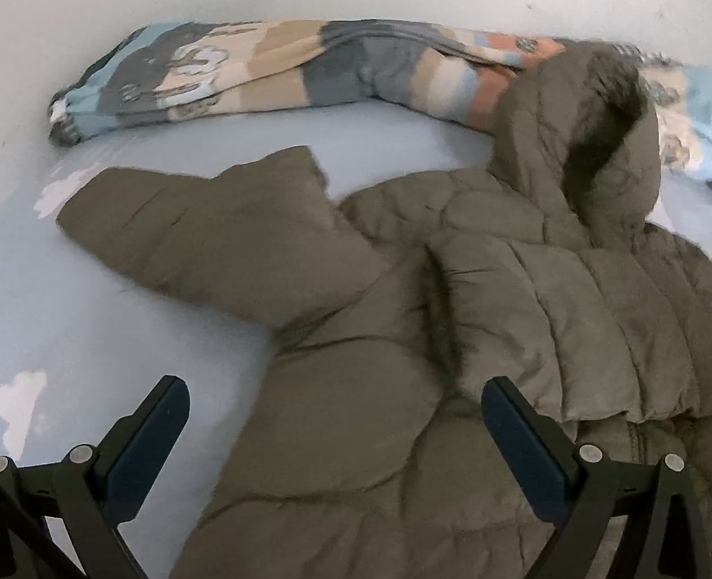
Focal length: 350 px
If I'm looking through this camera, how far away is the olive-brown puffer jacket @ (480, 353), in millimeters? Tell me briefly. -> I'd say 171 mm.
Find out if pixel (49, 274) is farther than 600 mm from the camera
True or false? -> False
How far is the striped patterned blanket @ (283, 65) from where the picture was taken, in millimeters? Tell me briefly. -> About 464 mm.
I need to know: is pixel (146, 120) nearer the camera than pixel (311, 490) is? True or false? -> False
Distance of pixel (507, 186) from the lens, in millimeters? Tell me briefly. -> That's 329 mm.
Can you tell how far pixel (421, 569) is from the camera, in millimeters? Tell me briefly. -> 129 mm or so.
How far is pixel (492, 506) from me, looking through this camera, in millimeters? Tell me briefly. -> Depth: 146 mm.
